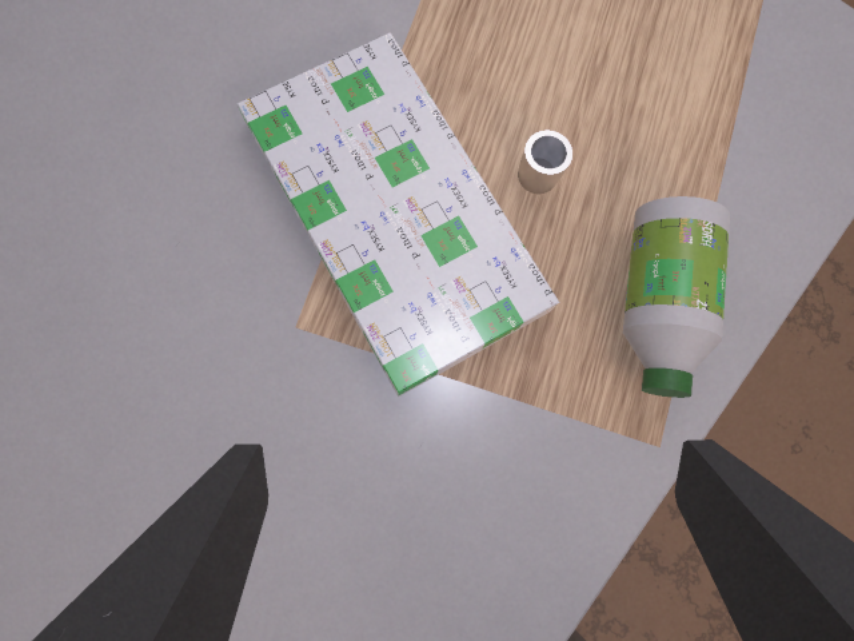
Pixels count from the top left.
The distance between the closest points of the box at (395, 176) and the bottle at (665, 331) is 4.4 cm.
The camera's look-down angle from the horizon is 77 degrees.
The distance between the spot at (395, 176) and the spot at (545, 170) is 10.2 cm.
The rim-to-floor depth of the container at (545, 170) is 3.0 cm.
